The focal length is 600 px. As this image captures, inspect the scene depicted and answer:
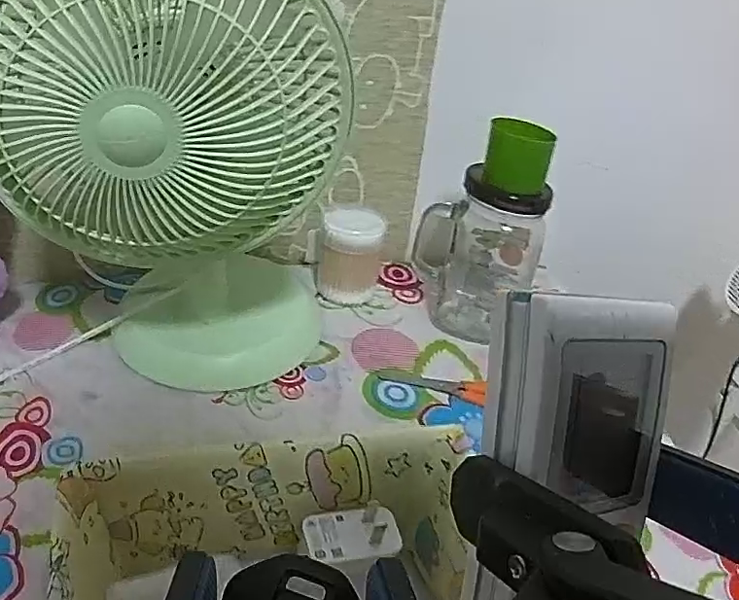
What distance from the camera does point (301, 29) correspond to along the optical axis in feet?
0.880

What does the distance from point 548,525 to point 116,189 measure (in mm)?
271

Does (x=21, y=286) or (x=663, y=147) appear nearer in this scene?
(x=21, y=286)

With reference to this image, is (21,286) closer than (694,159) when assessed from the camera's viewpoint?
Yes

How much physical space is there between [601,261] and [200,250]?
52.7 centimetres

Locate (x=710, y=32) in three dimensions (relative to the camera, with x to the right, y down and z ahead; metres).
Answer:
(0.392, -0.320, 0.553)

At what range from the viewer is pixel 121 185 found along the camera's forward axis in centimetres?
29.0

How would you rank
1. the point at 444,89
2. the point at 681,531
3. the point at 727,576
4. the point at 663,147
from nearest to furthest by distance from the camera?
1. the point at 681,531
2. the point at 727,576
3. the point at 444,89
4. the point at 663,147

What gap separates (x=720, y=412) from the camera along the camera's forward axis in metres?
0.685

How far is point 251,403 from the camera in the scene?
42.1 centimetres

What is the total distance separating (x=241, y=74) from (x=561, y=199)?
18.21 inches

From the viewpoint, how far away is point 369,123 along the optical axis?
1.759 feet

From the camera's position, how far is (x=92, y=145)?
271mm

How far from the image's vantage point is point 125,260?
0.348 metres

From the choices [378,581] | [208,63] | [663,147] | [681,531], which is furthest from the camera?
[663,147]

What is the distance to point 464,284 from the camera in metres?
0.488

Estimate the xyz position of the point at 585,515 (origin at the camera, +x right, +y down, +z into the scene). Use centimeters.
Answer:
(3.9, 3.6, 9.5)

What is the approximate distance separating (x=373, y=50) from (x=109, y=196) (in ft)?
0.984

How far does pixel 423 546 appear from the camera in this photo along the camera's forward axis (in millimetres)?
307

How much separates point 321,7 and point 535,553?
0.261 m

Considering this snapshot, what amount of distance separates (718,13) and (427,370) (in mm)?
537

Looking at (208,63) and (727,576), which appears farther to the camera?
(727,576)

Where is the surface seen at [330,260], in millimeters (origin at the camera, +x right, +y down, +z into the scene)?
(-34, -35, 519)
